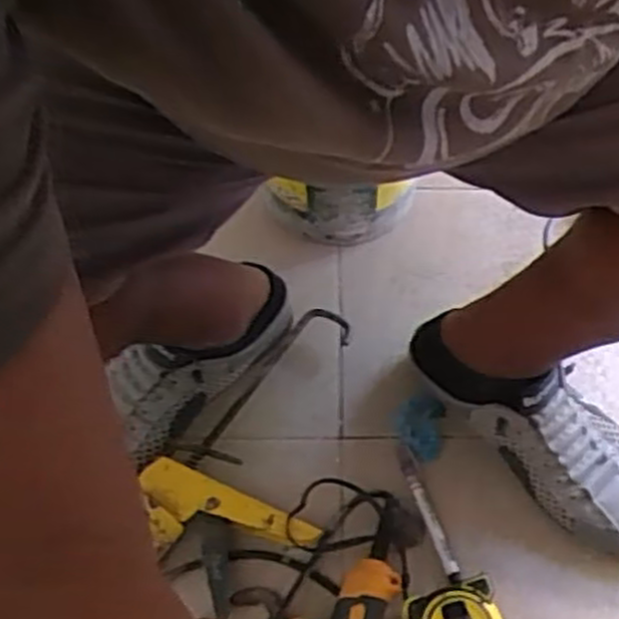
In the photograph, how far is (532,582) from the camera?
0.618 metres

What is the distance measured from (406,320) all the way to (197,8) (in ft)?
1.928

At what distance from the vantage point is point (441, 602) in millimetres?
577

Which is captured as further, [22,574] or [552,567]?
[552,567]

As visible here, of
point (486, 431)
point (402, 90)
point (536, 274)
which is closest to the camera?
point (402, 90)

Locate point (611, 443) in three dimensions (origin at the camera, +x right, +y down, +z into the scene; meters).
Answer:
(0.254, 0.113, 0.642)

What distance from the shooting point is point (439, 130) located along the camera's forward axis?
33.3 cm

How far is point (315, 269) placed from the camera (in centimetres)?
79.4

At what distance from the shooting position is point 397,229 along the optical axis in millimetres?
839

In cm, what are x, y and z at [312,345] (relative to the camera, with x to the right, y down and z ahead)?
(0.4, 3.5, 74.0)

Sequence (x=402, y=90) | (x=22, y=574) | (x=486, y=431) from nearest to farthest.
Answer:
1. (x=22, y=574)
2. (x=402, y=90)
3. (x=486, y=431)

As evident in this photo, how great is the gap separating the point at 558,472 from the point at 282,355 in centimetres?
26.1

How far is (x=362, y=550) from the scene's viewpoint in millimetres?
629

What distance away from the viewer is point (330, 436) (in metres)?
0.694

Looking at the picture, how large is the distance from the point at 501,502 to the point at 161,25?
1.792 feet

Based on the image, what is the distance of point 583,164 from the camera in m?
0.457

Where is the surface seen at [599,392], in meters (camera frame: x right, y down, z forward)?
(0.271, 0.078, 0.716)

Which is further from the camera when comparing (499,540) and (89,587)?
(499,540)

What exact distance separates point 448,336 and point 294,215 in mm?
229

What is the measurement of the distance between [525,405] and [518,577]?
0.144 m

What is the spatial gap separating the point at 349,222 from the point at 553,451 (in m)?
0.310

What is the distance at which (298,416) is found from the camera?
2.277ft

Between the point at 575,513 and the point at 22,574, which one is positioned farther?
the point at 575,513
